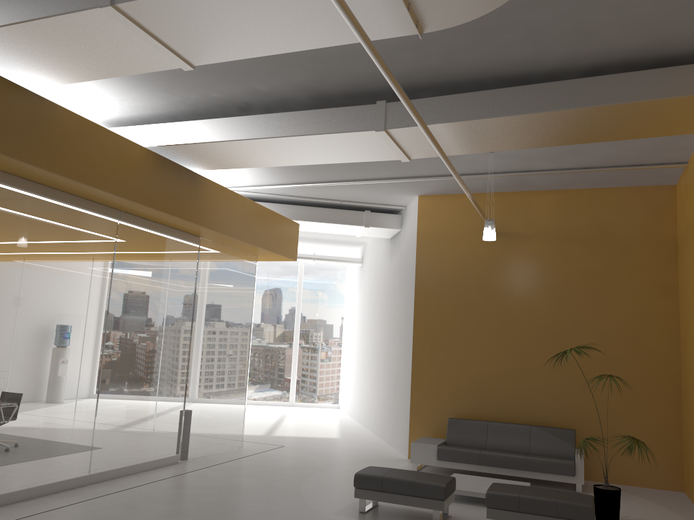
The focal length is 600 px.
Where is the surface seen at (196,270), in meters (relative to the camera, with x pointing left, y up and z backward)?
(2.25, -0.16, -8.99)

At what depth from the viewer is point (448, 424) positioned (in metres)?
9.44

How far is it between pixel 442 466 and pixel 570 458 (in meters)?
1.83

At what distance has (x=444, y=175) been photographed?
369 inches

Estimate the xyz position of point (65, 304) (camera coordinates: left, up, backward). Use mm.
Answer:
(3144, -496, -6710)

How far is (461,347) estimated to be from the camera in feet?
32.6

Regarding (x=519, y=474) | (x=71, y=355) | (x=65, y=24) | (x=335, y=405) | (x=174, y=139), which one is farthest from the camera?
(x=335, y=405)

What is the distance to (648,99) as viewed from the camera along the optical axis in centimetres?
537

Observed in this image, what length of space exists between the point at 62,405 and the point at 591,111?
6.31 m

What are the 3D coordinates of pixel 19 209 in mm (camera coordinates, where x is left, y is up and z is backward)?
(3359, 519, -6173)

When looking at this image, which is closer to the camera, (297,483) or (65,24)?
(65,24)

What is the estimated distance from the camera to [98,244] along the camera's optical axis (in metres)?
7.17

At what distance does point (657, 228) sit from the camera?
30.1 feet

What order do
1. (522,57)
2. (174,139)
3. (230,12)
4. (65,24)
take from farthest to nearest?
1. (174,139)
2. (522,57)
3. (65,24)
4. (230,12)

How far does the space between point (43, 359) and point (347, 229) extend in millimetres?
6637

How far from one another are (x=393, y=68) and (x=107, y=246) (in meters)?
4.03

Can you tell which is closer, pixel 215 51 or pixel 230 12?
pixel 230 12

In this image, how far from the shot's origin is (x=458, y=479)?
7802 mm

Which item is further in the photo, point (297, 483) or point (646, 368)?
point (646, 368)

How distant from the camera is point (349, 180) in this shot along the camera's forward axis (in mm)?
9936

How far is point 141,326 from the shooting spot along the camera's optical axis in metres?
7.88

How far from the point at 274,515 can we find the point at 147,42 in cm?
466

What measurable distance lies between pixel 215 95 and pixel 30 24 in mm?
2344
